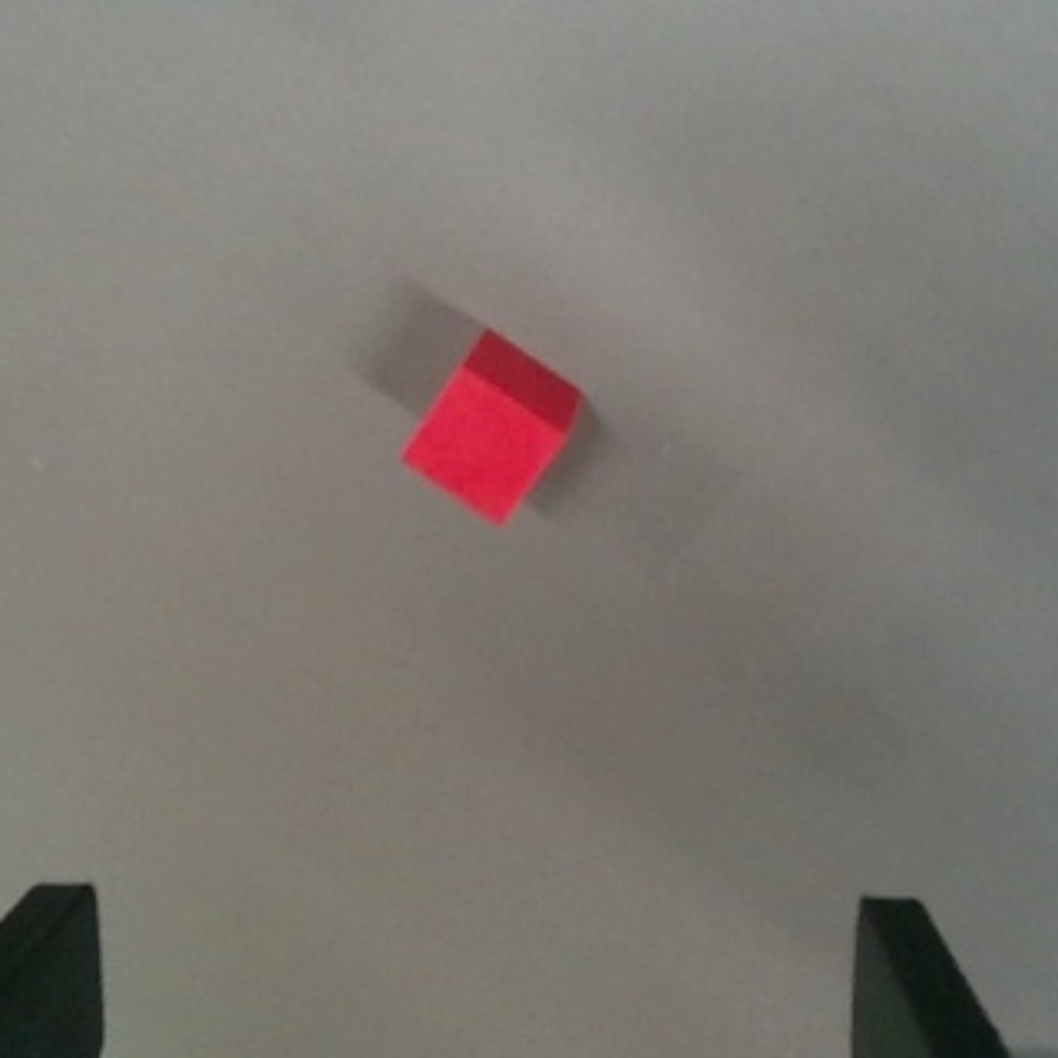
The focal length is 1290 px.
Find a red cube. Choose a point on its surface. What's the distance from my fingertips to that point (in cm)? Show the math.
Where the fingertips would meet: at (478, 974), depth ≈ 16.4 cm
Red cube: at (494, 428), depth ≈ 34.7 cm
Forward = object depth - fingertip depth = 34.7 - 16.4 = 18.3 cm
Right of the fingertips ≈ -0.7 cm
Down from the fingertips ≈ -7.9 cm
Distance = sqrt(forward^2 + right^2 + down^2) = sqrt(18.3^2 + (-0.7)^2 + (-7.9)^2) = 19.9 cm
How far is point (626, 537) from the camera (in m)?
0.392
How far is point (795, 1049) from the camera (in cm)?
46.7
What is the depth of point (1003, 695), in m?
0.393
